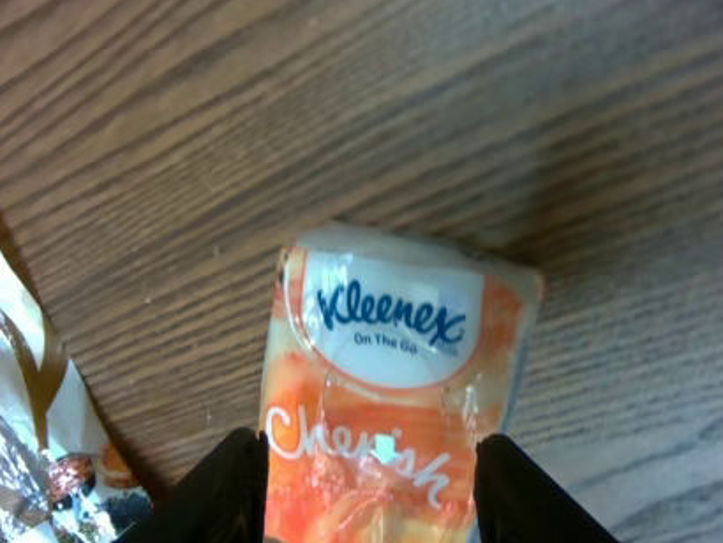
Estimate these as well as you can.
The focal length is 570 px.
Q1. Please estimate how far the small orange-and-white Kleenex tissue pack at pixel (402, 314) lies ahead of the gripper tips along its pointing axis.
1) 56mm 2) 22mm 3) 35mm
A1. 2) 22mm

